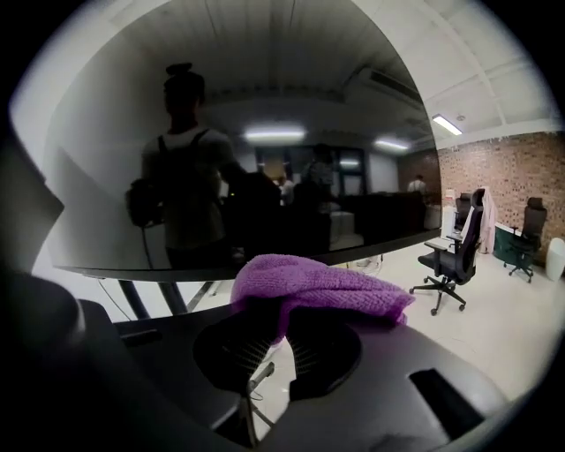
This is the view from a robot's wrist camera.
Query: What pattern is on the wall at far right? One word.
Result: Brick
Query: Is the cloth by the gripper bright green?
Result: No, it's purple.
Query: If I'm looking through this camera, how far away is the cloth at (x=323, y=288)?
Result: Around 0.082 meters.
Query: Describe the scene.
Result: A black gripper is near a purple cloth, in front of a large dark screen that reflects a person and ceiling lights. To the right is a bright room with a pale floor, black office chairs and a brick-patterned wall.
